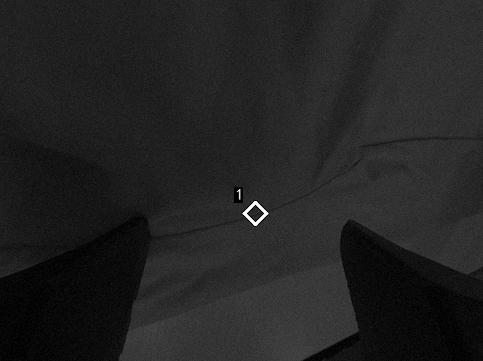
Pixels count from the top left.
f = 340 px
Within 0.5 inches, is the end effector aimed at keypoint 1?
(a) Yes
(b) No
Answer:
(b) No
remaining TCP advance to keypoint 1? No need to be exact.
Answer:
1 inch.
